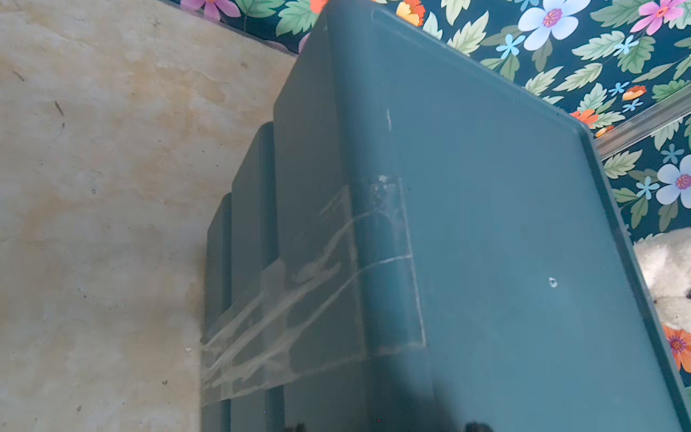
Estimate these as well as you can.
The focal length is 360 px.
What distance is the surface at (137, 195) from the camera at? It's 299mm away.
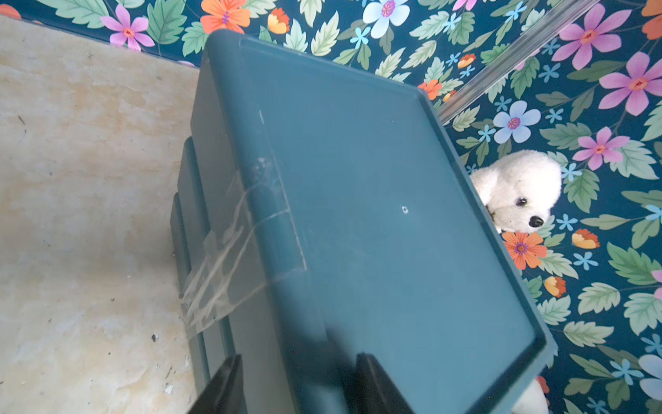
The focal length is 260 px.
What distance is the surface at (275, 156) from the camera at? It's 117mm away.
